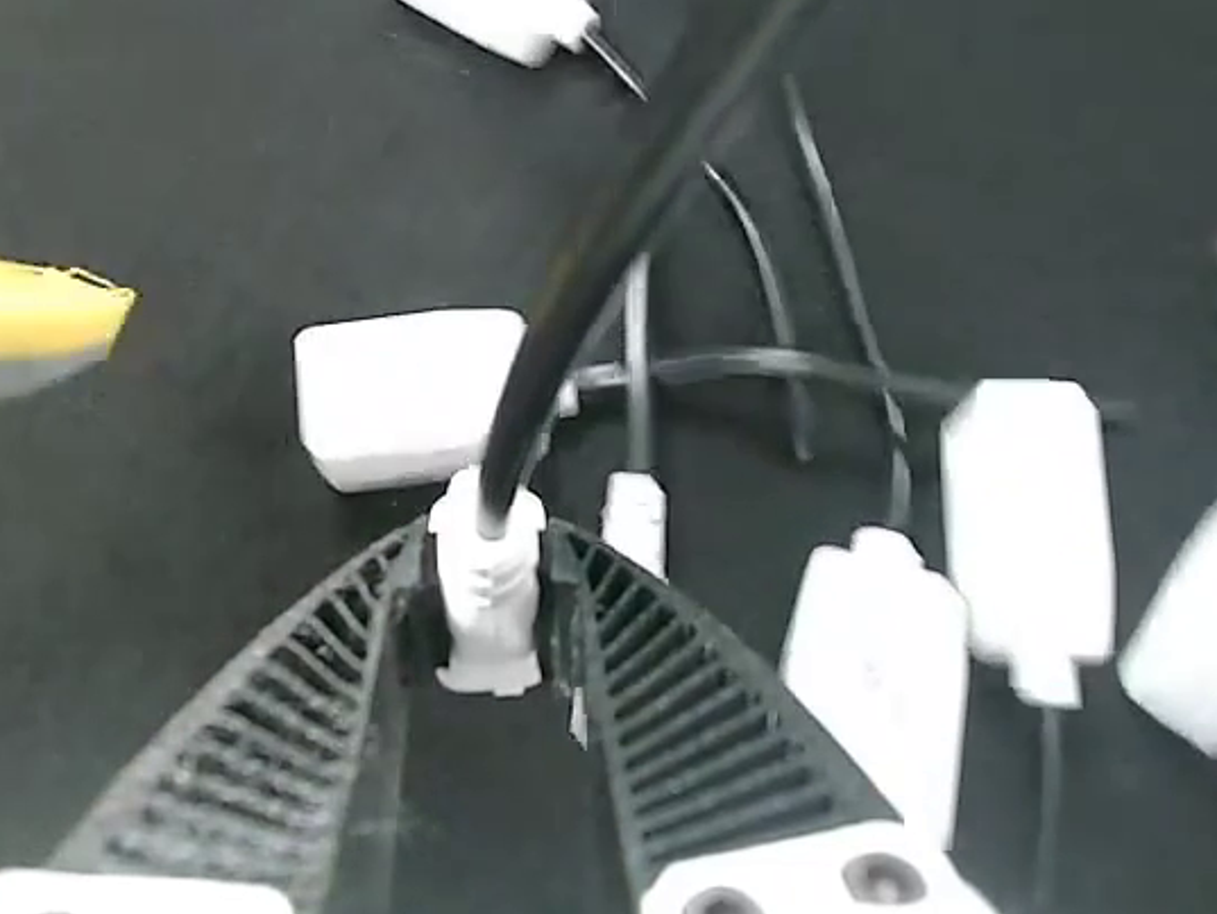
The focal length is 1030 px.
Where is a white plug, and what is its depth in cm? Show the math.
Location: (1023, 461)
Opposite edges: (1020, 382), (1039, 703)
Apparent span = sqrt((1039 - 1020)**2 + (703 - 382)**2) = 322 px
True span ~ 6.2 cm
Depth = focal length * true span / apparent span = 1030 * 6.2 / 322 = 19.8 cm
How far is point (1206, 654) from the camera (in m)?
0.183
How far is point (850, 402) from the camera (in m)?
0.231
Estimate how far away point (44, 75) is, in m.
0.284
